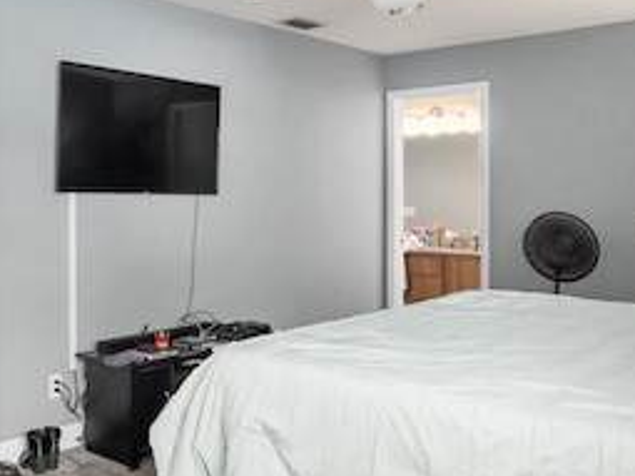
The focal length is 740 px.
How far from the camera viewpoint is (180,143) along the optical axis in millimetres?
4265

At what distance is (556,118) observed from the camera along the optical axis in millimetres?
5126

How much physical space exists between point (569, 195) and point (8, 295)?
360 centimetres

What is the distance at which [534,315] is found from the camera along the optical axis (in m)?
3.17

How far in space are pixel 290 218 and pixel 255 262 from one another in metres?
0.45

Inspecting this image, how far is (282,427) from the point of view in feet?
7.15

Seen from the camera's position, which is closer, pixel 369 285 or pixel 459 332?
pixel 459 332

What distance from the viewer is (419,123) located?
7.24 meters

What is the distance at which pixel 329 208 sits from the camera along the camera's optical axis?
5525mm

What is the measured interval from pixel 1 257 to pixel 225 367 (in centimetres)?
166

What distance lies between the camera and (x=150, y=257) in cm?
419

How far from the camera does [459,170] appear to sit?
7308 millimetres

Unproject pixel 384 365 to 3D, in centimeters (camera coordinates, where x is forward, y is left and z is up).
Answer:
(223, -18, -36)

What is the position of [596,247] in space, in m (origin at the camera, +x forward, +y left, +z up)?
(4.49, -1.58, -0.04)

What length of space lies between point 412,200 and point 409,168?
336 mm

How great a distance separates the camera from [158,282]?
4247 mm

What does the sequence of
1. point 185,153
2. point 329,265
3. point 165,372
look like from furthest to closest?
1. point 329,265
2. point 185,153
3. point 165,372

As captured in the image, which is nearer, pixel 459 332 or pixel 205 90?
pixel 459 332

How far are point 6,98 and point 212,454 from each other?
2.09 metres

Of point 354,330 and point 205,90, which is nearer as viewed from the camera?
point 354,330

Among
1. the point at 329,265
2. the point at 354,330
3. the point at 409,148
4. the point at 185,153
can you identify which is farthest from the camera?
the point at 409,148

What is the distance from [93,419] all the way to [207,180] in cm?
156

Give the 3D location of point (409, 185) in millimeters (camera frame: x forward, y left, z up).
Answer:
(7625, -894, 553)
